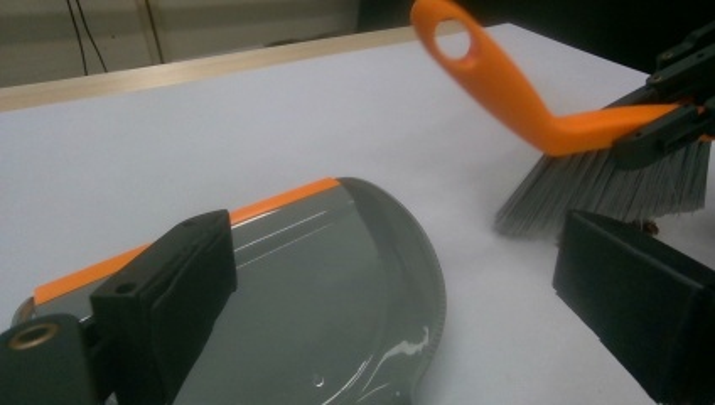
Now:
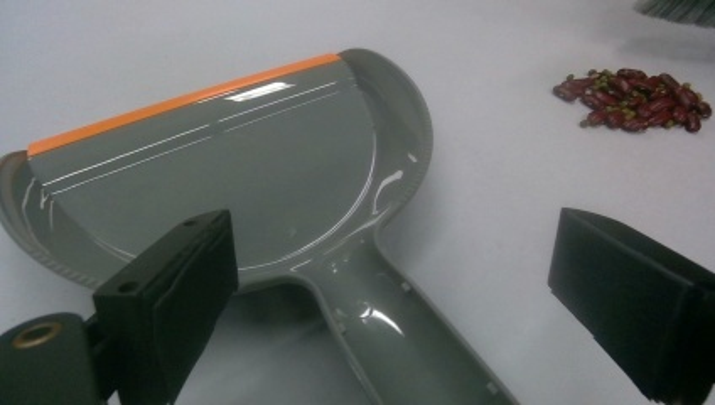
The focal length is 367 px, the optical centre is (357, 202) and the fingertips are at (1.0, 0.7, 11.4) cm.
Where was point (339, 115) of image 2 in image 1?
[347, 242]
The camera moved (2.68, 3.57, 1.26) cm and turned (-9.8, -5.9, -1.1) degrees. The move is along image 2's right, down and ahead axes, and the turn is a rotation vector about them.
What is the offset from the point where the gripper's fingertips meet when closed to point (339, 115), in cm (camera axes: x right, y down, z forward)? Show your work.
In image 1: (347, 242)
Lens distortion: small
Without the rotation = (347, 242) rotated by (9.8, 5.9, 1.1) degrees = (385, 179)
Disparity in y = 179 − 115 = 64 px
Pixels from centre = 179 − 202 = -23 px
Depth = (focal length × move down − pixels from centre × move ahead) ÷ disparity = (367 × 3.57 − (-23) × 1.26) ÷ 64 = (1310.19 − (-28.98)) ÷ 64 = 1339.17 ÷ 64 = 20.9 cm
Right of the camera = (x − centre x) × depth ÷ focal length = (339 − 357) × 20.9 ÷ 367 = -1.0 cm
Down from the camera = (y − centre y) × depth ÷ focal length = (115 − 202) × 20.9 ÷ 367 = -5.0 cm
Offset = (right, down, depth) − fingertips = (-1.0, -5.0, 20.9) − (1.0, 0.7, 11.4) = (-2.0, -5.7, 9.5) cm
Between the fingers? no
